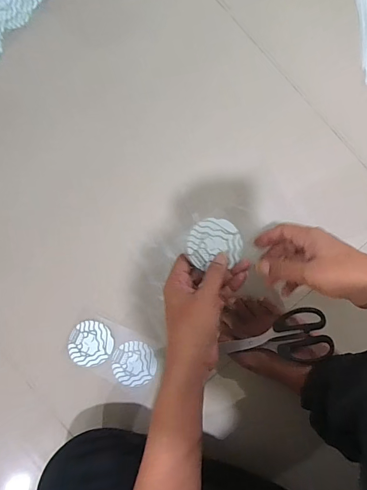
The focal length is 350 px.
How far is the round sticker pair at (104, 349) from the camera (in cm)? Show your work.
Opposite edges: (69, 335), (156, 372)
True span: about 14.4 cm
Span in pixels = sqrt((156 - 69)^2 + (372 - 335)^2) = 95 px
Distance from the camera = focal length * true span / span in pixels = 350 * 14.4 / 95 = 53.1 cm
